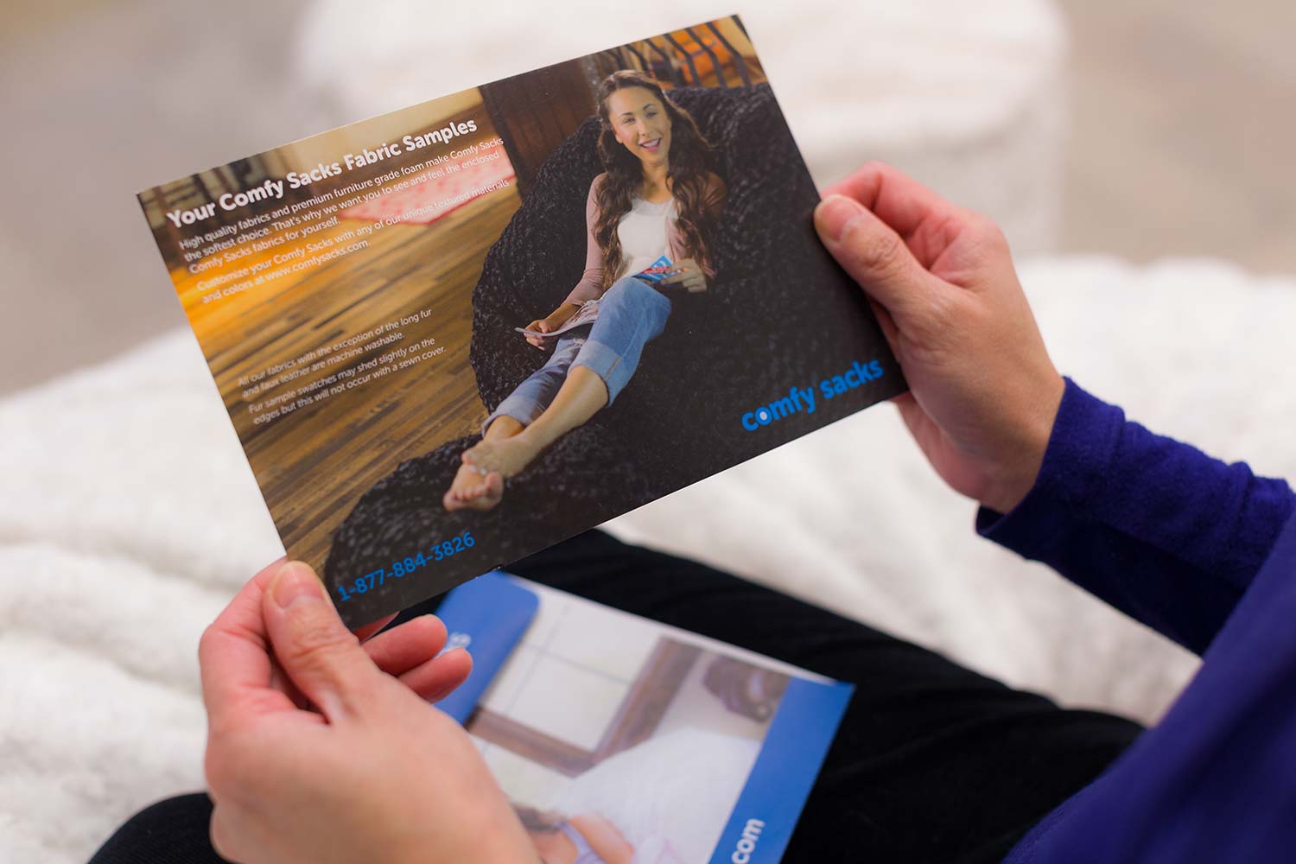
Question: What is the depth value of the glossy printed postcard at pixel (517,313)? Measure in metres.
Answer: 0.43 metres

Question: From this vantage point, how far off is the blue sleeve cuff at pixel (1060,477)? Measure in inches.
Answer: 18 inches

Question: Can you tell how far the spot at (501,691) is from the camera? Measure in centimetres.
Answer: 51 centimetres

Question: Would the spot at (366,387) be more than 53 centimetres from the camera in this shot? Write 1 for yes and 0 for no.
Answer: 0

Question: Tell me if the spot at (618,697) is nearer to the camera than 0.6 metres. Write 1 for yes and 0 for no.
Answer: 1

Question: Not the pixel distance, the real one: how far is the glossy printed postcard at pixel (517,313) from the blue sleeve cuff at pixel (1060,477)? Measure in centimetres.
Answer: 22 centimetres

